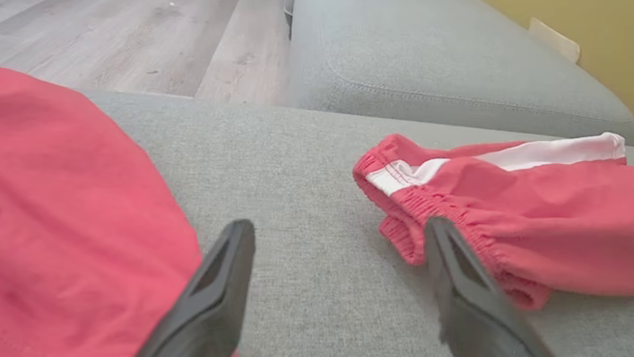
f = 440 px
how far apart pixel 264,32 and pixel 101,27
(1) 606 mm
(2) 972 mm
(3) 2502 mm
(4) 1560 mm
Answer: 1
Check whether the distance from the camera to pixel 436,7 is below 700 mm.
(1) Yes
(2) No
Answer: 2
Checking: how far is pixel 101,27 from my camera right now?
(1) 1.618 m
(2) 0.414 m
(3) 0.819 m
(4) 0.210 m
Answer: 1
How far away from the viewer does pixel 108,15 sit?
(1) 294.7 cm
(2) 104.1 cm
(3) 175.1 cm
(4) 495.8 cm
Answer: 3
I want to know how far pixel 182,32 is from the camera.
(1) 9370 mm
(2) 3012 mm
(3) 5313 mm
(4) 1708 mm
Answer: 4
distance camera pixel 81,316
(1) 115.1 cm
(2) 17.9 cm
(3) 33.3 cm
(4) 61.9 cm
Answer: 2
